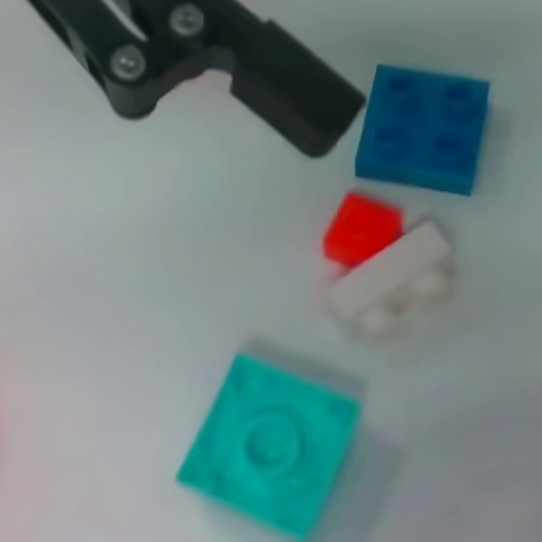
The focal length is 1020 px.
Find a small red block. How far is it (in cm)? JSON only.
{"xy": [361, 227], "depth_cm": 25.4}
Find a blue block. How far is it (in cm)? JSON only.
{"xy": [427, 127], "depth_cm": 26.9}
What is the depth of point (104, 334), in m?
0.254
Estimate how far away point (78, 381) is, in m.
0.248
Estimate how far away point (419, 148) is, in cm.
26.6
